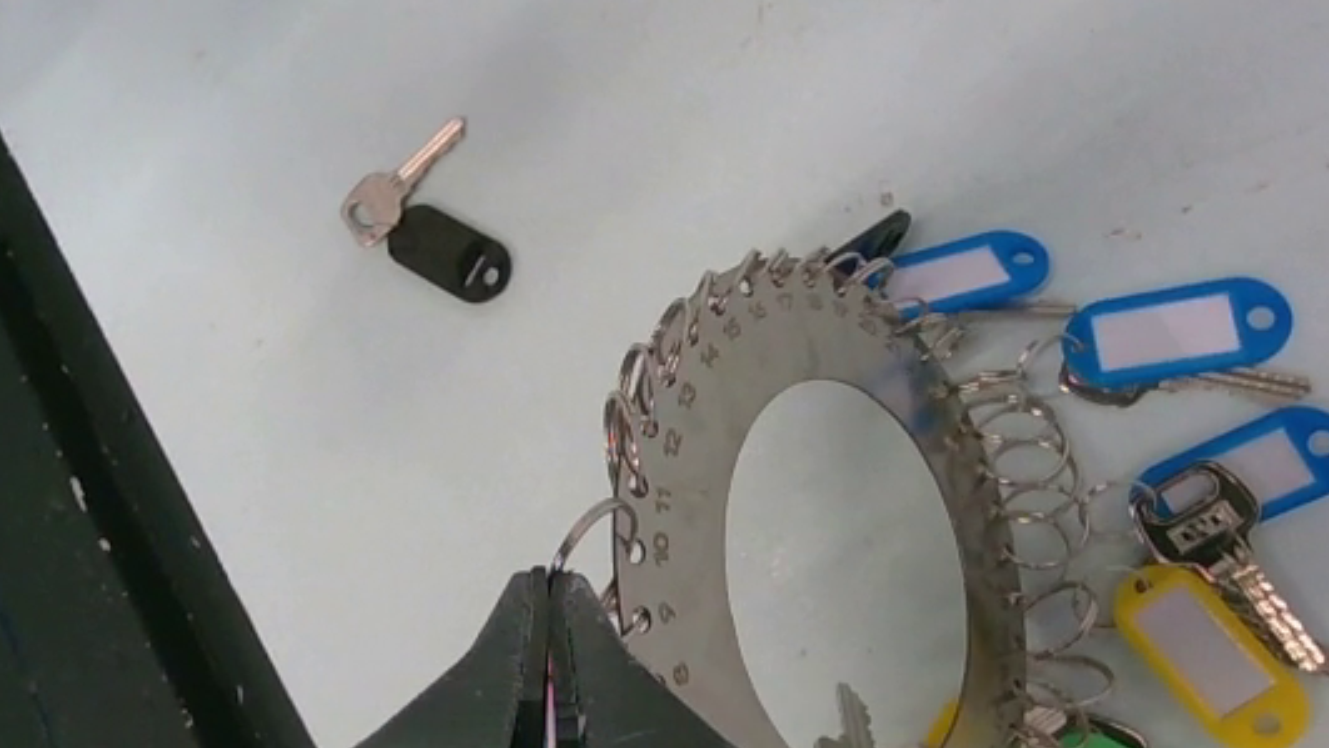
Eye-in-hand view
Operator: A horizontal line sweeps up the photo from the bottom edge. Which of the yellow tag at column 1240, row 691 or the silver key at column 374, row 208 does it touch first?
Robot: the yellow tag
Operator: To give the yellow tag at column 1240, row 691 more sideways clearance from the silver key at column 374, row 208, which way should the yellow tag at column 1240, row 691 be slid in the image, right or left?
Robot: right
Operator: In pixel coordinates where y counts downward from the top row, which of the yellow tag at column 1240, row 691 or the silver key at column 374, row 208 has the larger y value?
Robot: the yellow tag
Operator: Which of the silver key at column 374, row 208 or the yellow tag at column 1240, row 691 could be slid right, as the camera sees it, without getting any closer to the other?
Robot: the yellow tag
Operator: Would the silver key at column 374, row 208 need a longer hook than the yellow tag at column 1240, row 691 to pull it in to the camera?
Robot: yes
